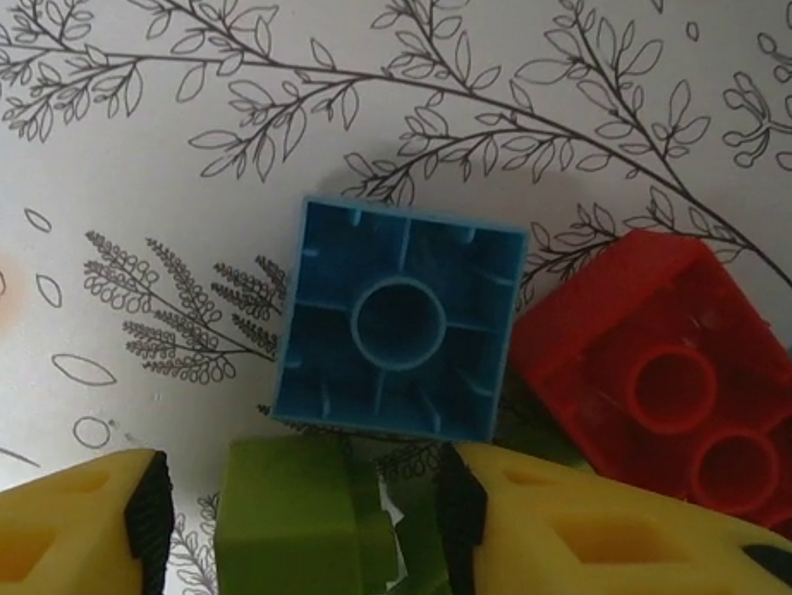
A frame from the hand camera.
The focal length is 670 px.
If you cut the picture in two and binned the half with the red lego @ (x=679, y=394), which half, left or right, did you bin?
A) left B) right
B
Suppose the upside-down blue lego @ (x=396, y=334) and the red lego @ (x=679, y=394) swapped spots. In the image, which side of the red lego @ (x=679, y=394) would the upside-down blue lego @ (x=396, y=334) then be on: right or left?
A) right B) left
A
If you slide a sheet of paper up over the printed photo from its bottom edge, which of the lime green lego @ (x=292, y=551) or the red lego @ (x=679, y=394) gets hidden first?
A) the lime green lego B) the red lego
A
